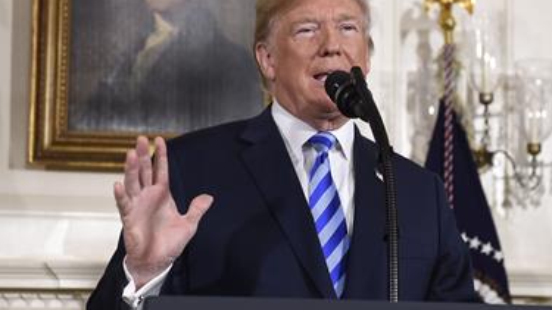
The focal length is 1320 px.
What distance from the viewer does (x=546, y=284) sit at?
4.82m

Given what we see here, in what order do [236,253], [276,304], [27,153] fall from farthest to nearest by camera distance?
1. [27,153]
2. [236,253]
3. [276,304]

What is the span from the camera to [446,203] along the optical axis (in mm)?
2729

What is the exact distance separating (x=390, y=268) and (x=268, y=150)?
2.45 ft

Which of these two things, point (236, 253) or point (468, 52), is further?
point (468, 52)

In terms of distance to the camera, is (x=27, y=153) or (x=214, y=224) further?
(x=27, y=153)

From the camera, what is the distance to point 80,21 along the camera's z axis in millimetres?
4642

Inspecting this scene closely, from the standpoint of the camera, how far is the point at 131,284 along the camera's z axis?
209cm

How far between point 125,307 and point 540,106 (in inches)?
117

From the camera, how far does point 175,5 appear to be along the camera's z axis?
4.73 m

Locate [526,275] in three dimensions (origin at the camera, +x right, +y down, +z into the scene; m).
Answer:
(0.91, 0.44, 4.77)

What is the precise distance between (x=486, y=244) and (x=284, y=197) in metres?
2.22

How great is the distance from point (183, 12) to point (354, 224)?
7.79 ft

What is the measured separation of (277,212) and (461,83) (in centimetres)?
253

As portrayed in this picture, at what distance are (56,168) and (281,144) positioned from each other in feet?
6.85

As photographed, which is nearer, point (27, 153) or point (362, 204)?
point (362, 204)

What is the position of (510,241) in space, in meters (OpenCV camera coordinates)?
(0.88, 0.33, 4.94)

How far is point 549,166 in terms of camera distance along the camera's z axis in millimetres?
4967

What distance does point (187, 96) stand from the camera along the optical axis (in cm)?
470

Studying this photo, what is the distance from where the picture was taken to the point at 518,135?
4899 millimetres

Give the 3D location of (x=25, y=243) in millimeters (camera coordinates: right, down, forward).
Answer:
(-858, 303, 4545)

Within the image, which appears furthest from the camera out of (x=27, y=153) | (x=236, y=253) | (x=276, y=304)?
(x=27, y=153)

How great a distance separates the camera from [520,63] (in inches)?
190
